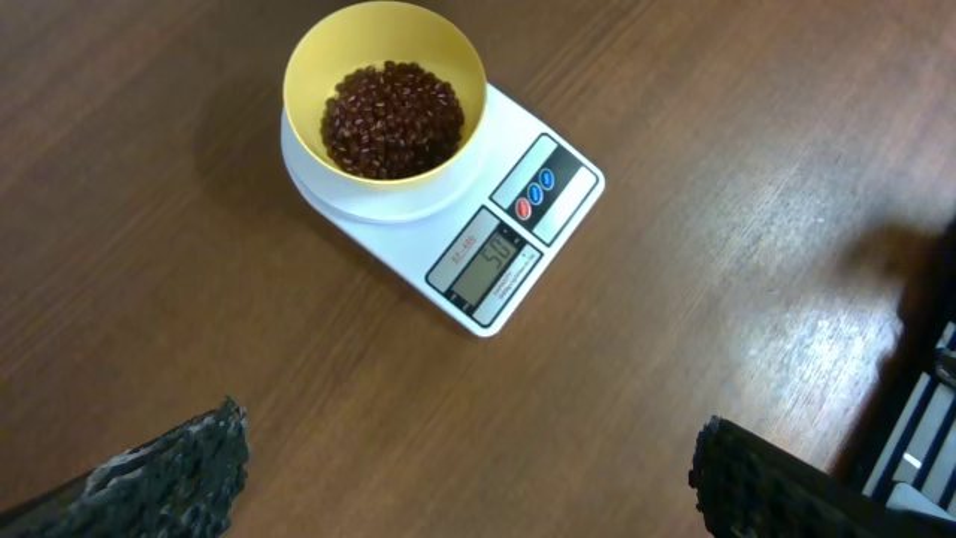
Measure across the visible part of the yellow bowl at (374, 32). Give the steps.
Real size ≈ 11.7 cm
Edge pixels: (295, 48), (470, 136)
Size in the image = sqrt((470 - 295)^2 + (136 - 48)^2) = 196 px
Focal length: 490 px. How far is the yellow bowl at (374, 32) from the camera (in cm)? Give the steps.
Distance from the camera = focal length * real size / size in the image = 490 * 11.7 / 196 = 29.2 cm
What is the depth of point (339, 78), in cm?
32.8
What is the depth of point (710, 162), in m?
0.389
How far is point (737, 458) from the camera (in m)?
0.086
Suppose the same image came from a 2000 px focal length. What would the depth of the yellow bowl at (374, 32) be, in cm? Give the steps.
Distance from the camera = focal length * real size / size in the image = 2000 * 11.7 / 196 = 119.4 cm
